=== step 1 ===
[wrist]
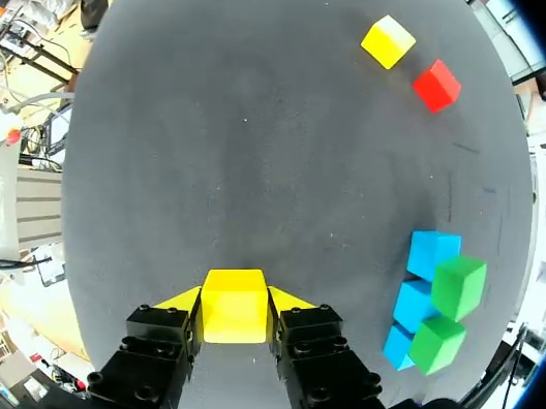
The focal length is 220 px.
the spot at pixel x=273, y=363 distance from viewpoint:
13cm.
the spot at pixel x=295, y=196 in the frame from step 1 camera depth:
13cm.
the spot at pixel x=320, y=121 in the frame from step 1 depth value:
13cm.
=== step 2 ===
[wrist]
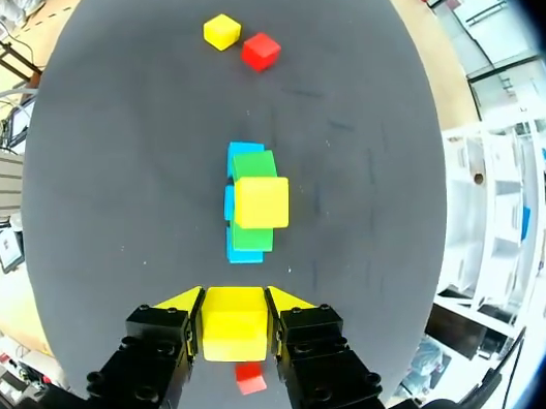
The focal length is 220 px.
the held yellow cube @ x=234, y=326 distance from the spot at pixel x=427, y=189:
35cm.
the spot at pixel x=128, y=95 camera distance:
18cm.
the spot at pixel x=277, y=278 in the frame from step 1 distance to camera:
13cm.
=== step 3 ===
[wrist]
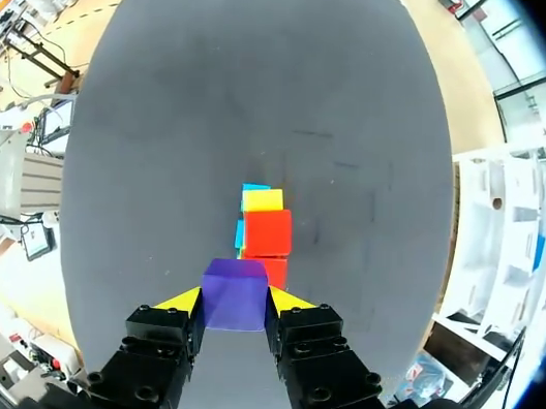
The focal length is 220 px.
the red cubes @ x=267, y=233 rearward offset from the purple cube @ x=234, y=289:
5cm.
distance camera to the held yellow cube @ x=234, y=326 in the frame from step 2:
8cm.
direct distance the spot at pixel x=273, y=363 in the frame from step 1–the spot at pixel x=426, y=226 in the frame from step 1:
15cm.
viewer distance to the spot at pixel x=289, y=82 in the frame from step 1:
13cm.
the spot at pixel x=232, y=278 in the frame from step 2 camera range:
21cm.
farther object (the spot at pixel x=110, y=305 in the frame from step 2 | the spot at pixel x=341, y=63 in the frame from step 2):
The spot at pixel x=341, y=63 in the frame from step 2.
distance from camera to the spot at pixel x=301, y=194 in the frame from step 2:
23cm.
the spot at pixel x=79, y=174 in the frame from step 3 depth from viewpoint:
22cm.
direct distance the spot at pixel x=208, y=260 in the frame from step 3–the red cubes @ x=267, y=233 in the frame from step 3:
14cm.
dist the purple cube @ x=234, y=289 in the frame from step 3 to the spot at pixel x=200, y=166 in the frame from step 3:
19cm.
